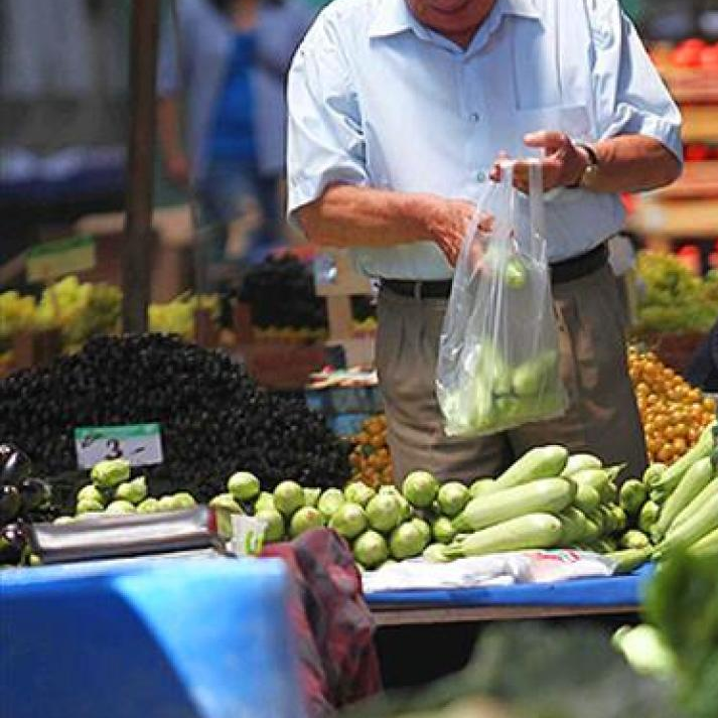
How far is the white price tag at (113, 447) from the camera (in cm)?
1153.1
